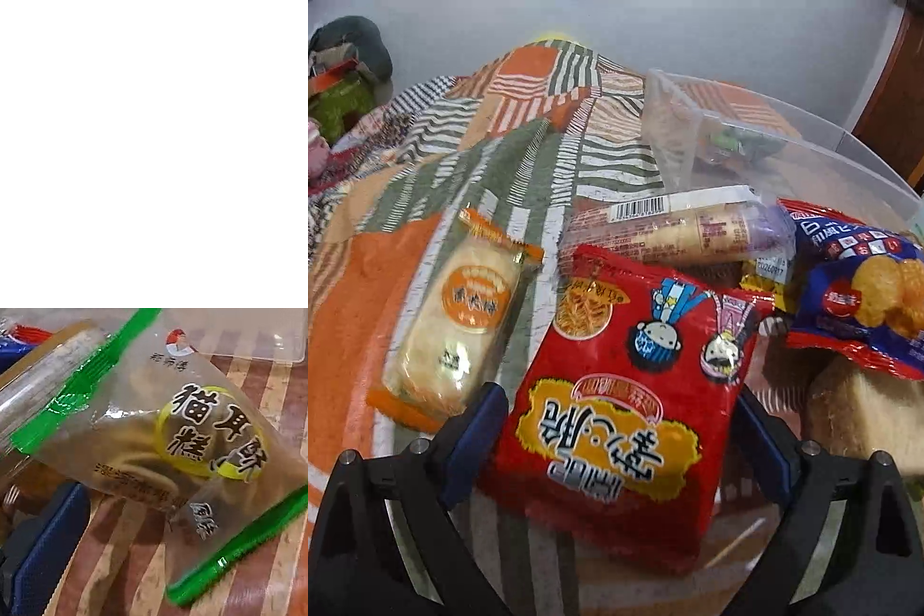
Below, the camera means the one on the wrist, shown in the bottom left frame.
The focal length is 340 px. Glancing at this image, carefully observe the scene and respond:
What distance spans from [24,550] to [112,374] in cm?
6.2

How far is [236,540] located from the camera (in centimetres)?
12.2

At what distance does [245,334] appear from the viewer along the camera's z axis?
170 mm

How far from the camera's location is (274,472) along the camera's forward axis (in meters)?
0.118

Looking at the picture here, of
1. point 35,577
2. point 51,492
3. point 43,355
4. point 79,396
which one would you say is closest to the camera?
point 35,577

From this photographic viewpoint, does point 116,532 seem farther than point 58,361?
Yes

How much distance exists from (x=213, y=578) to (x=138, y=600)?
3.2 centimetres

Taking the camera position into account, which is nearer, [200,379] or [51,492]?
[200,379]

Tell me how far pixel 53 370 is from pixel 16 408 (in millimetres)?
20

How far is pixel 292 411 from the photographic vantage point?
158 millimetres

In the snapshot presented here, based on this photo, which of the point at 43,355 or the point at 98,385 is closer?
the point at 98,385

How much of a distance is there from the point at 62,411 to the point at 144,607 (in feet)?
0.260

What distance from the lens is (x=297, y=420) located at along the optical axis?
154mm

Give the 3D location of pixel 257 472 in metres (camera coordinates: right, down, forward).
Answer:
(0.035, 0.004, 0.115)

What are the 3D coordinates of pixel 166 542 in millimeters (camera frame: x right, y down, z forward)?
(5, 33, 140)

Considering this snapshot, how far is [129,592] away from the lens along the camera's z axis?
133 millimetres

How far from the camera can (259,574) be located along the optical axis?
0.392 ft

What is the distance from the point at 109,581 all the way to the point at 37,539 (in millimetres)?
62

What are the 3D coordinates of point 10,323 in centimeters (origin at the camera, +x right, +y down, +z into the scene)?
(-11.5, -9.9, 23.3)

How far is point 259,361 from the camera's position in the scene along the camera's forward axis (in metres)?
0.185

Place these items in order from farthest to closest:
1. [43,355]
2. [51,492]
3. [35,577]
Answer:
[51,492], [43,355], [35,577]

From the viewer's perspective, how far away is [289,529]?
126mm
